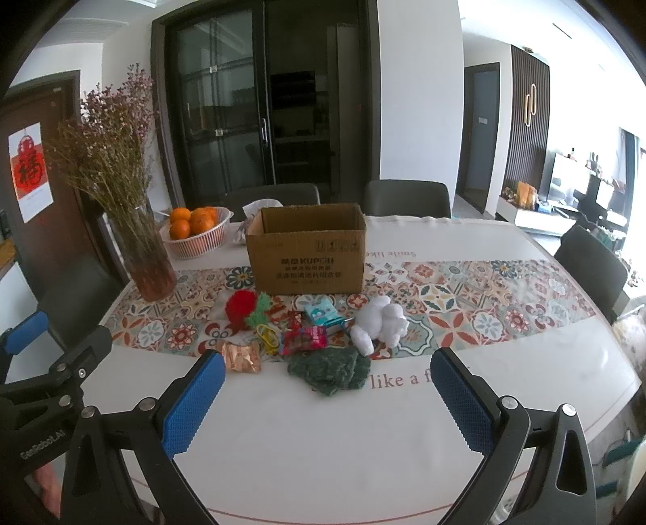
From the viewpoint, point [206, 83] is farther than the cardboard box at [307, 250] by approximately 0.73 meters.
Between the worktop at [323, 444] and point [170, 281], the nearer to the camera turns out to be the worktop at [323, 444].
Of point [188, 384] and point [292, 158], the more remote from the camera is point [292, 158].
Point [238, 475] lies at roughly 0.25 meters from the camera.
